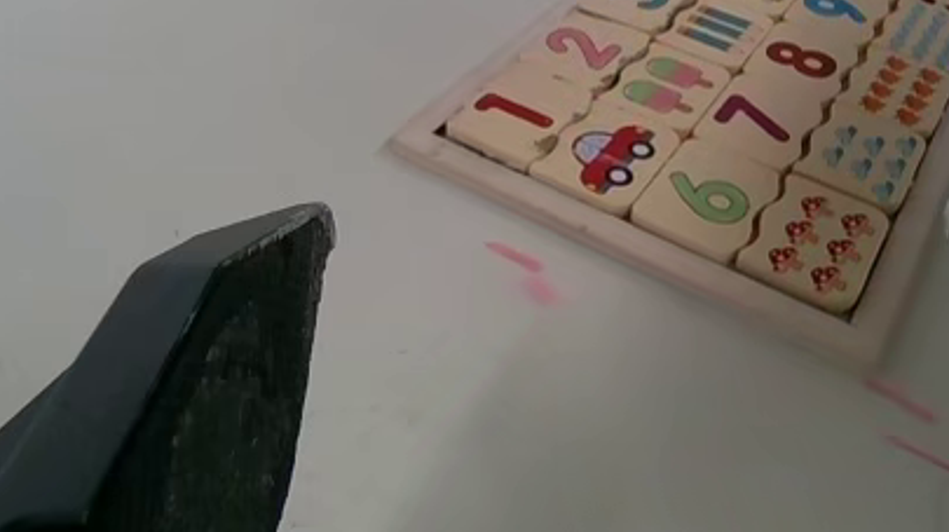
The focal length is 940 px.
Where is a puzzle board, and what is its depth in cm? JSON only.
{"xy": [741, 111], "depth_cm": 26.1}
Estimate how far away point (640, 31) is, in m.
0.288
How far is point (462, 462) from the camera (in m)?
0.175
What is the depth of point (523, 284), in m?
0.211
